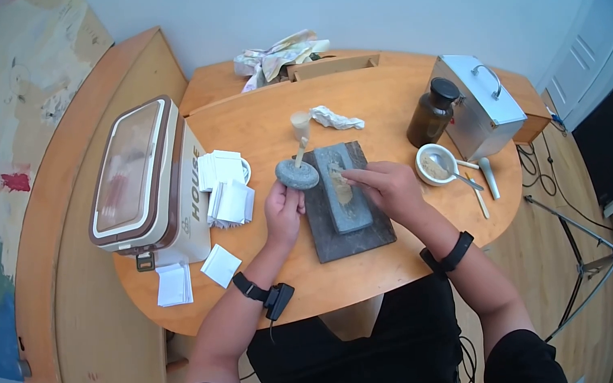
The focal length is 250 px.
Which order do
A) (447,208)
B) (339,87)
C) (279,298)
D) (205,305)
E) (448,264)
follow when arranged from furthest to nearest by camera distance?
(339,87) → (447,208) → (205,305) → (279,298) → (448,264)

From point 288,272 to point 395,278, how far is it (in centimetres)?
20.4

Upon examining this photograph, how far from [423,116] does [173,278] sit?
0.617 meters

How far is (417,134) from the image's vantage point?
1.668 feet

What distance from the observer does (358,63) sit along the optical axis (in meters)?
0.761

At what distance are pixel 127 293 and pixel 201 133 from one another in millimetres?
461

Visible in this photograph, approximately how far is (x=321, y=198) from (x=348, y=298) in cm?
19.3

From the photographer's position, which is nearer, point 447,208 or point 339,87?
point 447,208

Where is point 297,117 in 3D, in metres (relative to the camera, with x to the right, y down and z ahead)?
(-0.021, -0.163, 0.530)

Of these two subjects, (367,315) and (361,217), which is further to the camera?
(367,315)

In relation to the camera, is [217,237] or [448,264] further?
[217,237]

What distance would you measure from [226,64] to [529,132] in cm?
165.5

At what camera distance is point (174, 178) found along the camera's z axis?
36.8 centimetres

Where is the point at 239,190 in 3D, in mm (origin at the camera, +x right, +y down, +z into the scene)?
(-130, -2, 468)

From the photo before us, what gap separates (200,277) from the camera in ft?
1.483

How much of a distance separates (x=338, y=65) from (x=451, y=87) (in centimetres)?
47.8

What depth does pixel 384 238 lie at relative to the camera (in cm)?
42.2

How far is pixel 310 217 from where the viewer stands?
45.3 cm

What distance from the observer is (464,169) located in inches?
20.01

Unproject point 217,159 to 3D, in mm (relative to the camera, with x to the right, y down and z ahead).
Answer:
(-184, -68, 487)

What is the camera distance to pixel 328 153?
0.450m

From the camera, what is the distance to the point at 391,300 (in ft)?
1.853

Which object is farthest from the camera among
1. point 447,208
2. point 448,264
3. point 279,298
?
point 447,208
